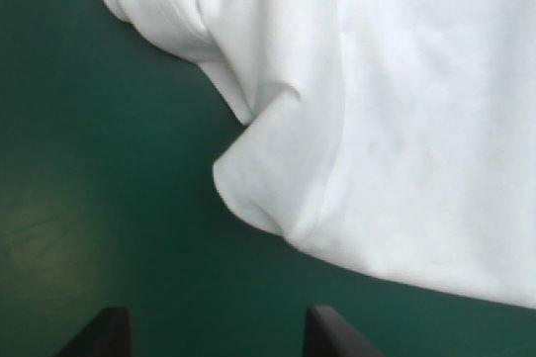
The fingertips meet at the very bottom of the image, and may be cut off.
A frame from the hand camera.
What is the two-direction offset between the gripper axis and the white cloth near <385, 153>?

Right 0.071 m / up 0.022 m.

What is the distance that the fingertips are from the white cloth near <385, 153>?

About 0.125 m.

